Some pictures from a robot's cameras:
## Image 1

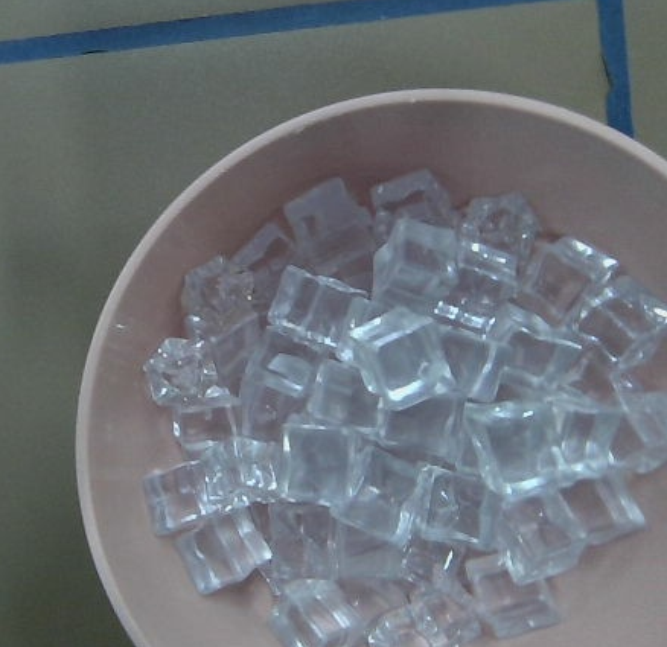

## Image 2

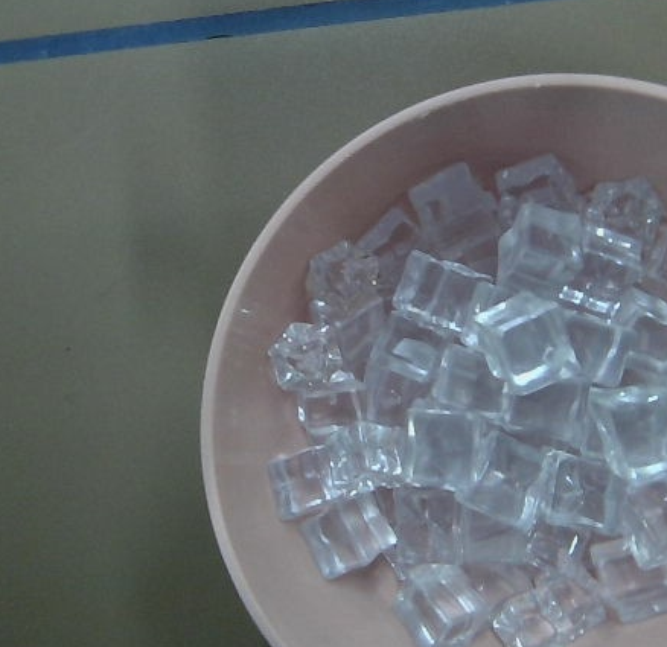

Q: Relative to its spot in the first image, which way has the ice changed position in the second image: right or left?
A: right
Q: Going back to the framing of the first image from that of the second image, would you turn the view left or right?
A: right
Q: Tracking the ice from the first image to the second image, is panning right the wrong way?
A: no
